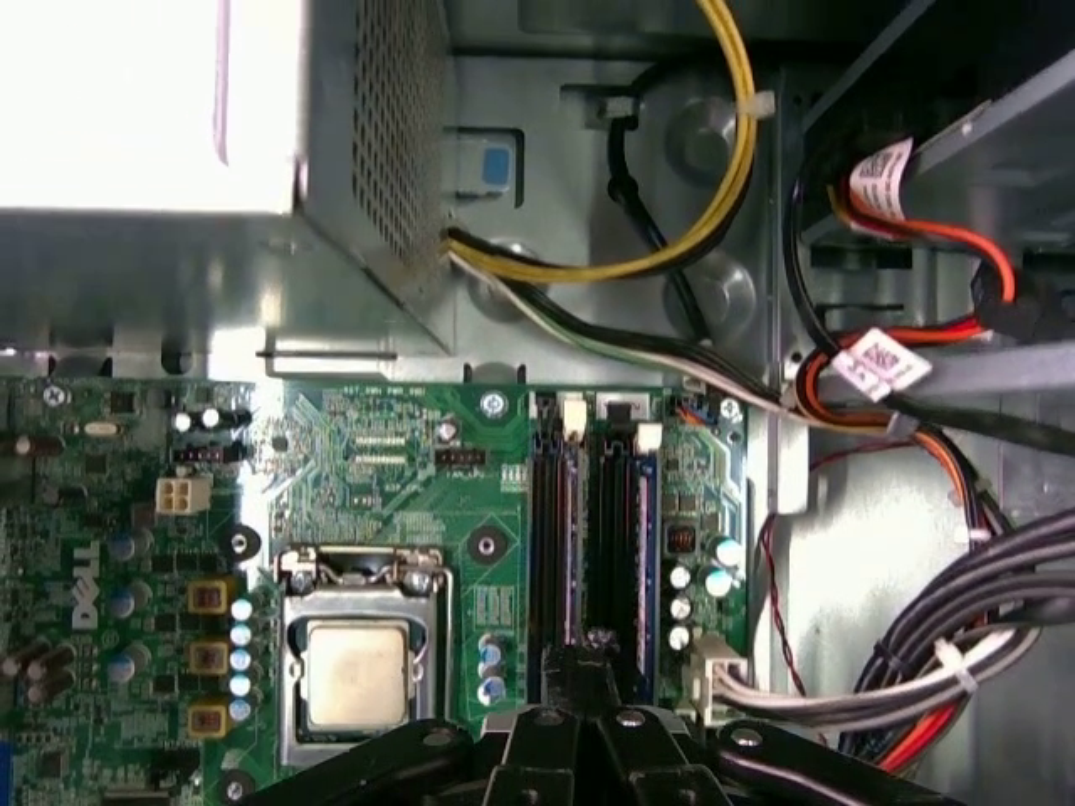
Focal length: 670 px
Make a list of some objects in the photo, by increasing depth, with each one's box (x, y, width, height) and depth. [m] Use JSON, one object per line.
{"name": "yellow cable", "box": [448, 0, 310, 282], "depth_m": 0.136}
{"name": "black cable bundle", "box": [840, 509, 235, 250], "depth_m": 0.150}
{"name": "white power connector", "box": [684, 635, 65, 92], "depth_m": 0.186}
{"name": "white power connector", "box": [155, 475, 57, 41], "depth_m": 0.189}
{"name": "green motherboard", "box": [0, 379, 747, 427], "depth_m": 0.195}
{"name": "silver CPU processor", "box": [277, 546, 178, 221], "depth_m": 0.197}
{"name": "black cable bundle", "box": [506, 280, 273, 123], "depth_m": 0.201}

